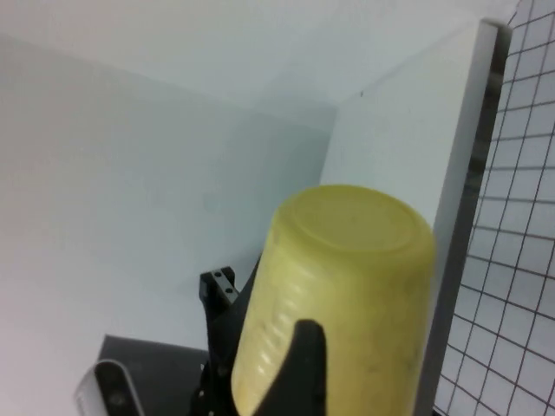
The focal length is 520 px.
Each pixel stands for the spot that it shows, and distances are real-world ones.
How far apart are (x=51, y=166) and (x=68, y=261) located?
0.698ft

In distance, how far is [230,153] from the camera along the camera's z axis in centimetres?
125.8

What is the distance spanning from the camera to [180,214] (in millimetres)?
1238

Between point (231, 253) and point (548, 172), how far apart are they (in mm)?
851

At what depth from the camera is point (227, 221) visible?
1.272 metres

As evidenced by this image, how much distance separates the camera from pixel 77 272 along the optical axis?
1.188m

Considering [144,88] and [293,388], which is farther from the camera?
[144,88]

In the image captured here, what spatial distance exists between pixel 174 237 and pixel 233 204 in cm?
16.1

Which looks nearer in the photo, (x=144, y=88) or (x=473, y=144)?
(x=473, y=144)

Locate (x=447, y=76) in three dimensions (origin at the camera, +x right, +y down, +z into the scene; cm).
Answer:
(25.7, -20.0, 76.7)

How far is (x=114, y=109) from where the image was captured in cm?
117.3

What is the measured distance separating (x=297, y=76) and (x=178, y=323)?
25.30 inches

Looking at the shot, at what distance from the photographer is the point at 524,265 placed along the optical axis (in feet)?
1.770

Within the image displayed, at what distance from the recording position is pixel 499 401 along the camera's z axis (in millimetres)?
523

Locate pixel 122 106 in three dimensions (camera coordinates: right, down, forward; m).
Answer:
(-0.330, -0.242, 1.177)

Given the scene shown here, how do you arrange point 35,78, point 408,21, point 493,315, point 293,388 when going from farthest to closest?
point 35,78 → point 408,21 → point 493,315 → point 293,388

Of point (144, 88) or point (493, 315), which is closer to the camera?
point (493, 315)

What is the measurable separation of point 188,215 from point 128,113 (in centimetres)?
26.9

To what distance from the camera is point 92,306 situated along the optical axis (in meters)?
1.205

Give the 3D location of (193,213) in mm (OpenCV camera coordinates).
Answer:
(-182, -1, 1247)

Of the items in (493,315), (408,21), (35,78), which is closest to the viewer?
(493,315)

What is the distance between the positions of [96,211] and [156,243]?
15.1 cm

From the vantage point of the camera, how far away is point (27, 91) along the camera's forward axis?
1125 millimetres
